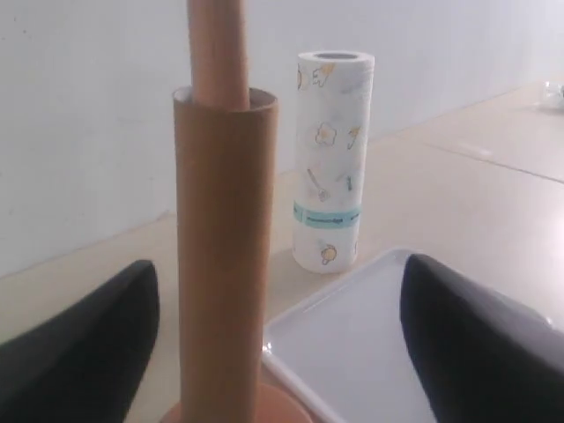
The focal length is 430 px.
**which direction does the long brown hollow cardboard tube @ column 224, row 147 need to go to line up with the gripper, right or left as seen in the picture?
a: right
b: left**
a

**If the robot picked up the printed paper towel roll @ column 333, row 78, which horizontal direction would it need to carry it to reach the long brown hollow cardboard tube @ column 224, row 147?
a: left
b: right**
a

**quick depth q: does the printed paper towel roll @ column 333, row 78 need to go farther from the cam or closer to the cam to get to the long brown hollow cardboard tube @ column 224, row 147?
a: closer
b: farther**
a

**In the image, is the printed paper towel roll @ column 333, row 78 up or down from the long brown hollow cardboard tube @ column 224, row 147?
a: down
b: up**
b

